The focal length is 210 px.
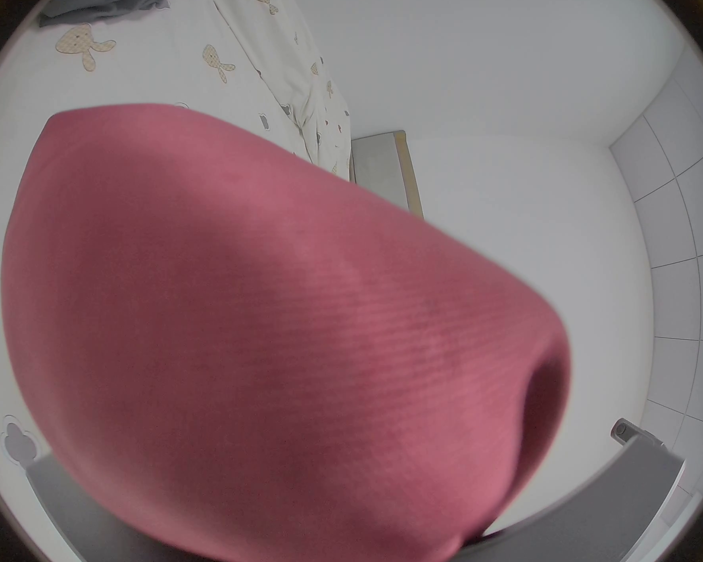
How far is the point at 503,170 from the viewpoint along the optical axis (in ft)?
3.878

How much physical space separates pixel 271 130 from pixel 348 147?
574 mm

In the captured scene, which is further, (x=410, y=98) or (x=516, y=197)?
(x=516, y=197)

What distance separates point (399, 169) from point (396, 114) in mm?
371

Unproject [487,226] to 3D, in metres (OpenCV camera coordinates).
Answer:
(0.903, -0.365, 1.187)

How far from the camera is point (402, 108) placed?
1.019 meters

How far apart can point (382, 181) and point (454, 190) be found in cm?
51.2

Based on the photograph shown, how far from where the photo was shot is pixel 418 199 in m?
1.203

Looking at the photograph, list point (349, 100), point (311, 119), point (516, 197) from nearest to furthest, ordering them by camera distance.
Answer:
point (311, 119) < point (349, 100) < point (516, 197)

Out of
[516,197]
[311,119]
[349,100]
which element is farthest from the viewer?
[516,197]

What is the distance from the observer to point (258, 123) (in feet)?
1.130

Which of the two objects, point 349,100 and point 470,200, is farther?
point 470,200

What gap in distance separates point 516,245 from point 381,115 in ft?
4.008

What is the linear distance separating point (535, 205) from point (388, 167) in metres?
1.106

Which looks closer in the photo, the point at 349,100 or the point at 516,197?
the point at 349,100

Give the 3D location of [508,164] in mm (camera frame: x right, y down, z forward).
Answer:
(1169, -875, 1176)

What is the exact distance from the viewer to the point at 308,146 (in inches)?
22.66

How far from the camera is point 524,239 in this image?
44.20 inches

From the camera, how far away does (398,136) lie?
1226 mm

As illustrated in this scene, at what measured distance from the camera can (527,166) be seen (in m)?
1.139

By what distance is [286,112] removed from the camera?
46.3cm

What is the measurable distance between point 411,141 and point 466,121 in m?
0.435

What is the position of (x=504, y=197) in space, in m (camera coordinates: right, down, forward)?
(1.069, -0.588, 1.173)
